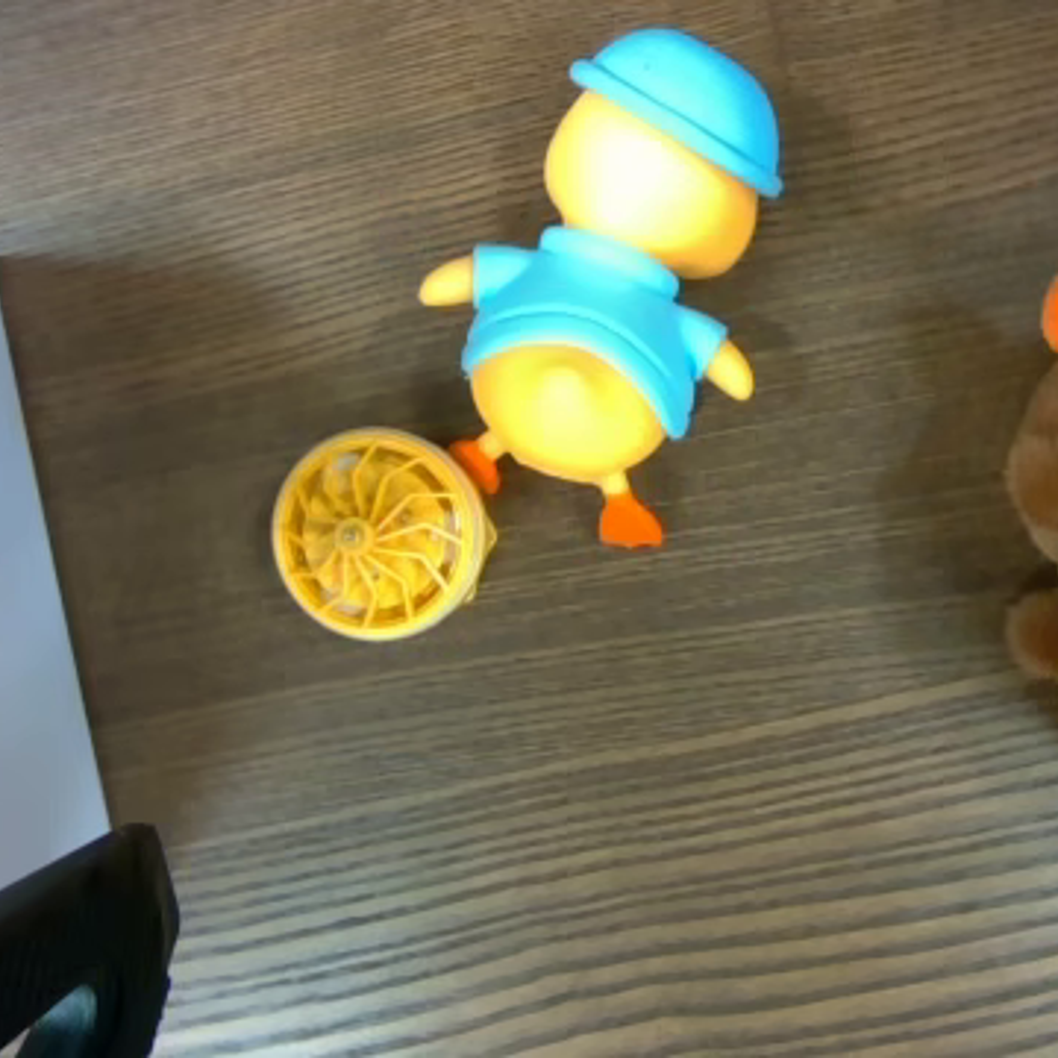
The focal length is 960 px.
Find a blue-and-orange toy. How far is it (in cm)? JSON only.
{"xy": [592, 351], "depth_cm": 20.0}
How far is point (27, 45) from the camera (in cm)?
25.9
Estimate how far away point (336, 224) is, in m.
0.254
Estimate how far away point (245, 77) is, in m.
0.255
